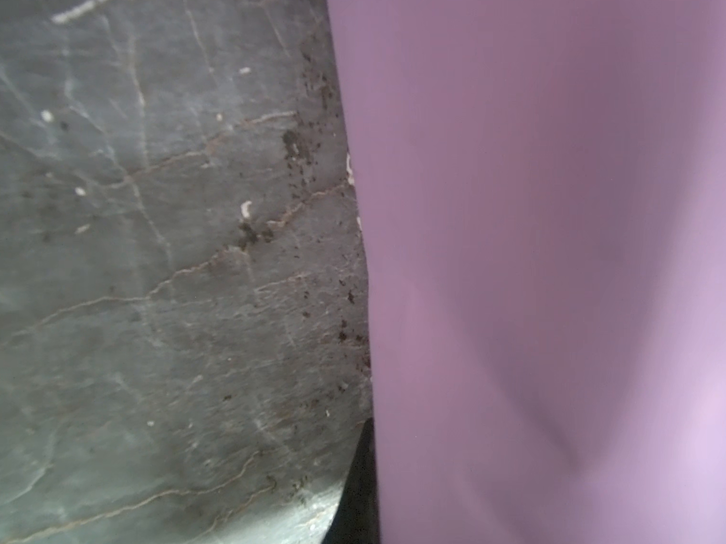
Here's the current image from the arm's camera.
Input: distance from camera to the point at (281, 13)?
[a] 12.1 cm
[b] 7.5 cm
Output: b
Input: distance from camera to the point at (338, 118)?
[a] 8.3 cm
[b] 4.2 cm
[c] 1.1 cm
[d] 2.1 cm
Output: a
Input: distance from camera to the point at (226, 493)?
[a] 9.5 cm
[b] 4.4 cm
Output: a
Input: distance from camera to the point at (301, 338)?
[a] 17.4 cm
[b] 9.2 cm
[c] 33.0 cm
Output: b
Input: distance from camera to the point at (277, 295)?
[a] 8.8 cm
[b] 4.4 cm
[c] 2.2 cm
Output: a
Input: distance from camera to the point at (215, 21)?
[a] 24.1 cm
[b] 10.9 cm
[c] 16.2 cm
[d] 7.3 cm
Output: d
